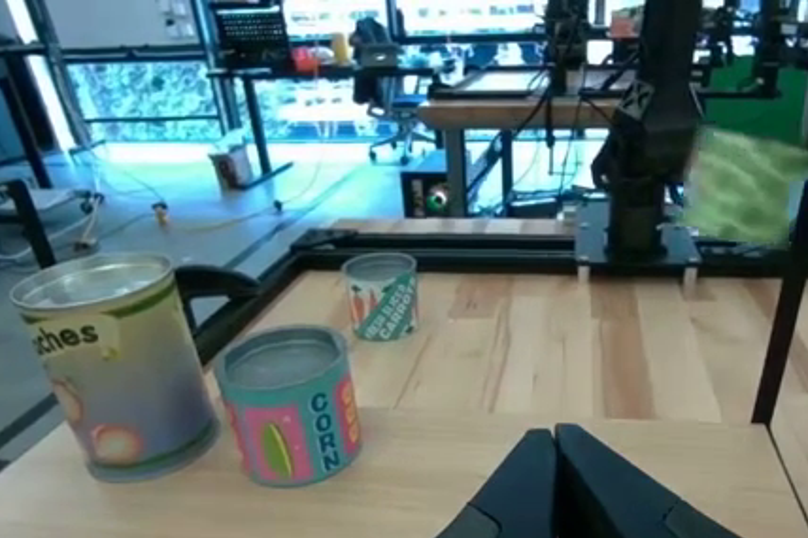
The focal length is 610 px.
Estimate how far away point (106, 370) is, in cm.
27.7
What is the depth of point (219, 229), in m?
3.22
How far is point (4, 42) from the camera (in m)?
3.21
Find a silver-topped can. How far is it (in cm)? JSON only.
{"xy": [99, 302], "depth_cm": 26.5}
